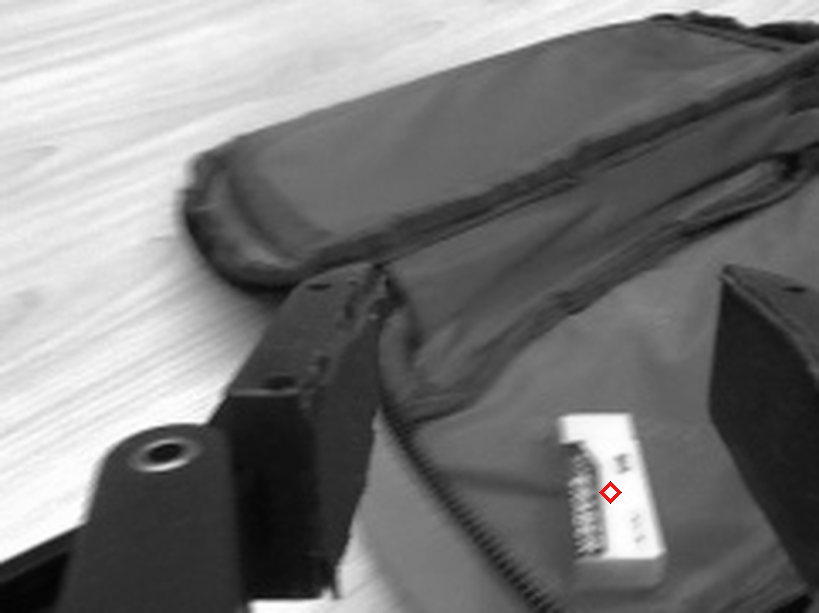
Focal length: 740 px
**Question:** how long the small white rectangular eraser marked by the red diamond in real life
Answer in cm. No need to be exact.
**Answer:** 4 centimeters

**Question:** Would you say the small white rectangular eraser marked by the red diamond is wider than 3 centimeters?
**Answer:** no

